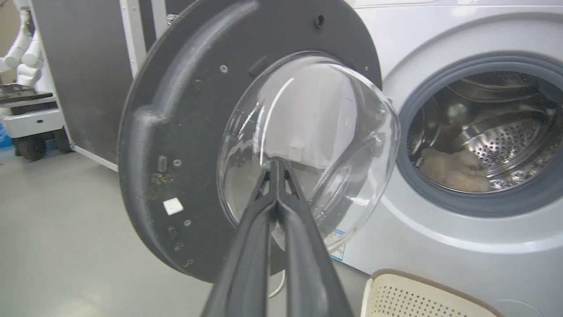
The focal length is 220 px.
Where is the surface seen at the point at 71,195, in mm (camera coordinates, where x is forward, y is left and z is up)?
(1120, 1124, -224)

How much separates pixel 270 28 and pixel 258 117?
0.10m

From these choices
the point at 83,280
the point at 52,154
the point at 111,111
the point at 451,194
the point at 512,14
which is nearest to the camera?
the point at 512,14

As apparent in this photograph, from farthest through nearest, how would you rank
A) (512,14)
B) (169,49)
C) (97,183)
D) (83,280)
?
(97,183) → (83,280) → (512,14) → (169,49)

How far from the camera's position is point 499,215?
1.468 feet

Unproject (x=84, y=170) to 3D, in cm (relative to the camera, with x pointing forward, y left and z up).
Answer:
(139.2, 130.1, -10.9)

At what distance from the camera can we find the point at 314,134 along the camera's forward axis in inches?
11.13

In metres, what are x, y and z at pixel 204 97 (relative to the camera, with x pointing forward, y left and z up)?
(0.211, 0.074, 0.056)

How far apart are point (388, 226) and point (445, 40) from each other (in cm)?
45.1

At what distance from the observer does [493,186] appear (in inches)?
21.62

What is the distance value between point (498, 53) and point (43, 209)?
69.10 inches

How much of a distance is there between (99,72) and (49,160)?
4.415 feet

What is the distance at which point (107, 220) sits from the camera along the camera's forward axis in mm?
942

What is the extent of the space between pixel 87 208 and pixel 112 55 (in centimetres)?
77.9

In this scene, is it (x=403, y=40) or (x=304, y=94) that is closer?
(x=304, y=94)

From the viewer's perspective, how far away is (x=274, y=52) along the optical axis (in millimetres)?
243

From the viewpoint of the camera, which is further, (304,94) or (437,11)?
(437,11)

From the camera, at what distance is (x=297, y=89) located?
259 mm

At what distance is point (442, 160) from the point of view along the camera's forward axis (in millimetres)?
671

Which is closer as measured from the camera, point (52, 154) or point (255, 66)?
point (255, 66)

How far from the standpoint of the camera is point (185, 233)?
242 millimetres

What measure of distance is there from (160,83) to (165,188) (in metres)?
0.10

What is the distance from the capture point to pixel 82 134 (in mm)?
1105
